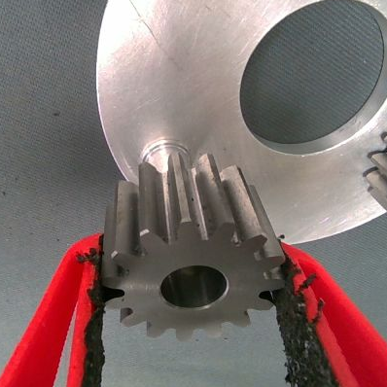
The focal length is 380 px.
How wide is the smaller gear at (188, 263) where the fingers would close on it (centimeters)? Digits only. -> 4
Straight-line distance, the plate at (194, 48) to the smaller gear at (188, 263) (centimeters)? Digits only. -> 6
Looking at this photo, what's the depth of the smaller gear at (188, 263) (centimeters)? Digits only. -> 8
